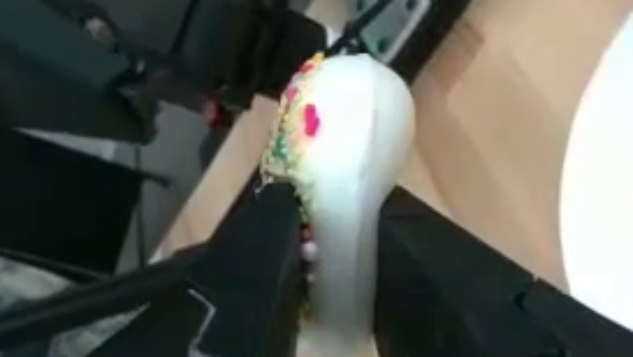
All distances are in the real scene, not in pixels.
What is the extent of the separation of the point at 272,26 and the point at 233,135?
0.845ft

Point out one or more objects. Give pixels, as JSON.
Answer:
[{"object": "ring", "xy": [337, 251]}]

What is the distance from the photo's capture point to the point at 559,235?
1.095 feet

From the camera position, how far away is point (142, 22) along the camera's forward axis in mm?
404

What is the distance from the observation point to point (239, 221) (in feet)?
0.302

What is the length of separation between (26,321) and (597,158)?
1.293 feet

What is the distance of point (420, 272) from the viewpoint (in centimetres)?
8.2

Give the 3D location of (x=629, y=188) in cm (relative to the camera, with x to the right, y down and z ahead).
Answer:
(12.1, 0.3, 30.3)

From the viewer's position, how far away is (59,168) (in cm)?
337.9

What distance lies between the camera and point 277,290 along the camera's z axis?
0.243 ft

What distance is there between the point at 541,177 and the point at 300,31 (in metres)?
0.174

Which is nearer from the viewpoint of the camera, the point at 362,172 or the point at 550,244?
the point at 362,172

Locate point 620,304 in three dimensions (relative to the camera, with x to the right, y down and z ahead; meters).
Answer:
(0.109, 0.045, 0.286)

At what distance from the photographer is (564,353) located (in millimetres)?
64

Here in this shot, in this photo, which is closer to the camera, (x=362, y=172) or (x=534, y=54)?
(x=362, y=172)

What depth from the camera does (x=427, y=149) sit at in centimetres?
43.0

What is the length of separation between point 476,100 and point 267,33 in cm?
12.2

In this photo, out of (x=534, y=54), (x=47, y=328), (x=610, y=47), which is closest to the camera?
(x=610, y=47)
